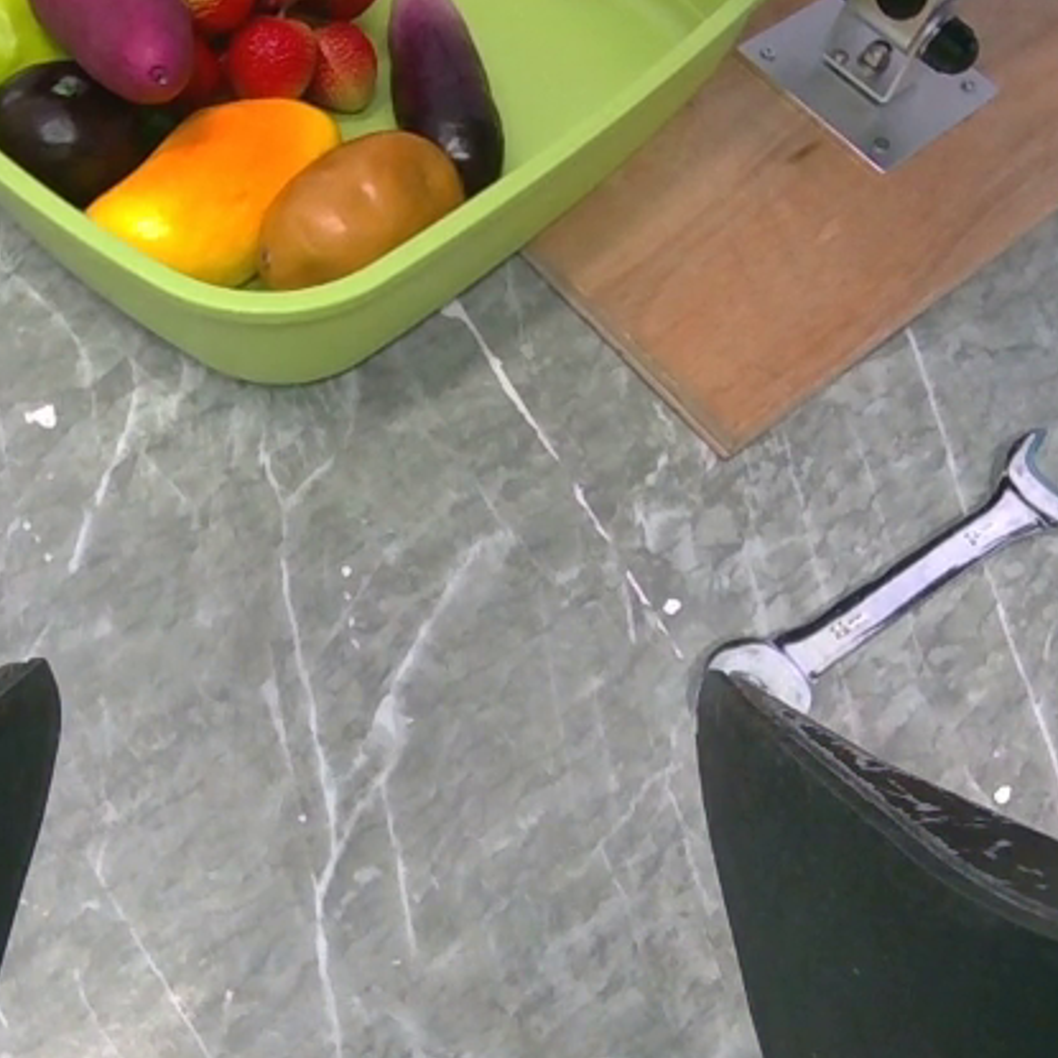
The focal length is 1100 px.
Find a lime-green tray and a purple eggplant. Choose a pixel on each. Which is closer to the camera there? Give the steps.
Lime-green tray: at (608, 24), depth: about 54.3 cm
Purple eggplant: at (442, 85), depth: about 45.8 cm
Depths: 45.8 < 54.3
Closer to the camera: purple eggplant
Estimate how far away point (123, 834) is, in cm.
37.3
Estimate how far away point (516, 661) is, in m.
0.416
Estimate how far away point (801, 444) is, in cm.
47.1
